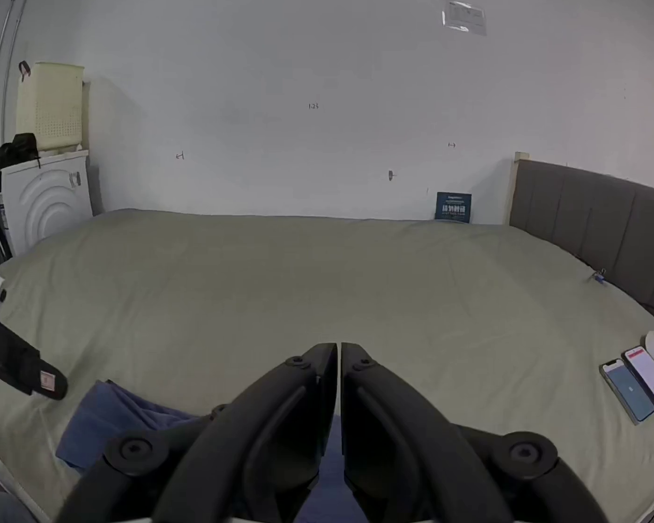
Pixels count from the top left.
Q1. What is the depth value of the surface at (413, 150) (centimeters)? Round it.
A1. I'd say 101 centimeters.

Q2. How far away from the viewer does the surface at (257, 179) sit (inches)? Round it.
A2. The camera is 43 inches from the surface at (257, 179).

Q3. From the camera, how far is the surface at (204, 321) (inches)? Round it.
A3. The surface at (204, 321) sits about 17 inches away.

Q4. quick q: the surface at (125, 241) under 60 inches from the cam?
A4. Yep

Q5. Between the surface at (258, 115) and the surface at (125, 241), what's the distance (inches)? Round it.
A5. Roughly 28 inches in a straight line.

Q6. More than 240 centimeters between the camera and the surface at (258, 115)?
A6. Nope

